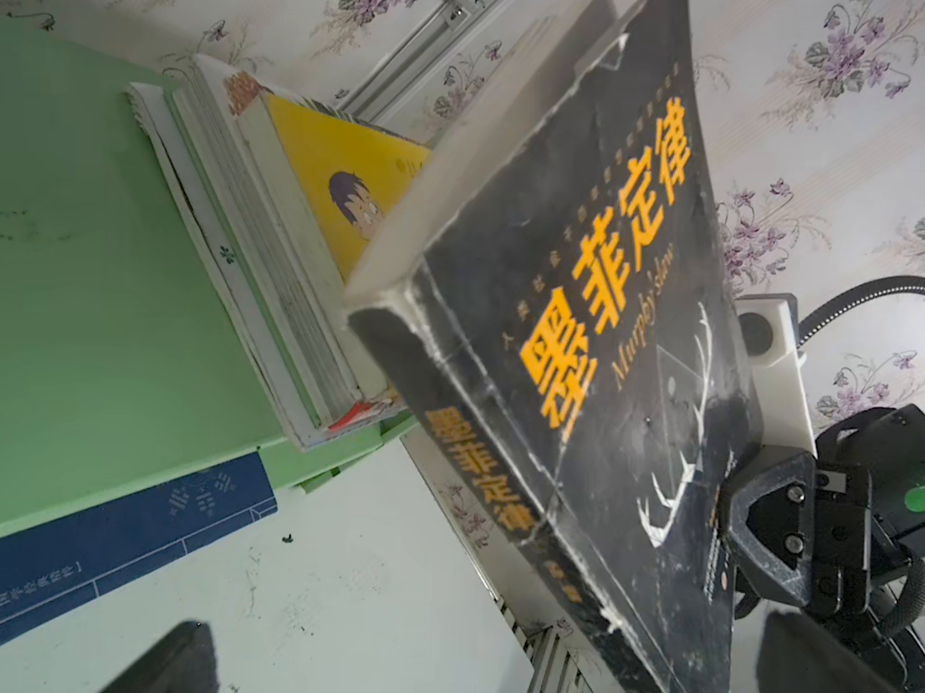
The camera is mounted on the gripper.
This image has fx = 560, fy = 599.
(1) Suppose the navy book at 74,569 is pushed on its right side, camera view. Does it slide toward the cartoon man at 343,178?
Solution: no
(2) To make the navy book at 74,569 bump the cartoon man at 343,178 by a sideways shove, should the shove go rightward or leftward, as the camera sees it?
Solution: rightward
